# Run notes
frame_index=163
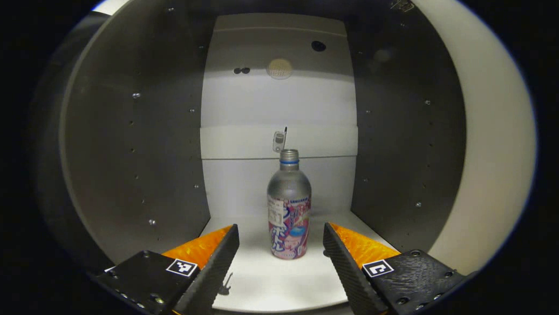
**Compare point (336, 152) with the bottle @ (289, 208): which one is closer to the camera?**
The nearer one is the bottle @ (289, 208).

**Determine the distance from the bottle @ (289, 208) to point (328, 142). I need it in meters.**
Roughly 0.199 m in a straight line.

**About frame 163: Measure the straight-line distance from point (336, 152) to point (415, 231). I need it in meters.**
approx 0.238 m

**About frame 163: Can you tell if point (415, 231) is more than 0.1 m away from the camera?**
Yep.

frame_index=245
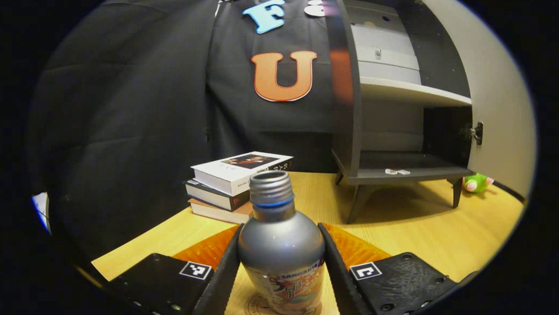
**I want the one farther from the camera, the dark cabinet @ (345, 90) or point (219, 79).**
That's point (219, 79).

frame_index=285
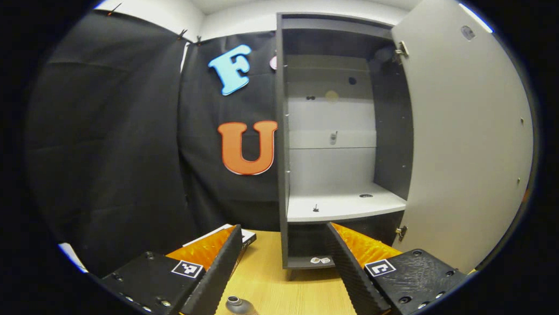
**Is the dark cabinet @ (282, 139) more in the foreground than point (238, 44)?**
Yep.

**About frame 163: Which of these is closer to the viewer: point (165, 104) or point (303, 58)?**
The closer one is point (165, 104).

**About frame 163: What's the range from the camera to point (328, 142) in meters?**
It's 0.347 m away.

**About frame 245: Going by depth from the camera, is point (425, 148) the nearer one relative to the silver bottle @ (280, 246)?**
Nope.

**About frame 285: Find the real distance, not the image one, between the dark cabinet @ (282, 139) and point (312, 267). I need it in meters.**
Best guess: 0.397 m.

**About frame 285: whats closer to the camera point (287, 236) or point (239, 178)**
Pretty sure it's point (287, 236).

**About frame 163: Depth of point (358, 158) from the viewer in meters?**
0.350 m or so.

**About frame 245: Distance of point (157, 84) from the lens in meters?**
The camera is 0.517 m from point (157, 84).

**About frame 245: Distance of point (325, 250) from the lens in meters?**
Depth: 0.102 m.

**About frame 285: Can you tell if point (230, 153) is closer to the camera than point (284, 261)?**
Nope.

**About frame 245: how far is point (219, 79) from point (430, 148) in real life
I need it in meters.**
About 0.917 m apart.

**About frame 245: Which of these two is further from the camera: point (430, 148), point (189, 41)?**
I think point (189, 41).

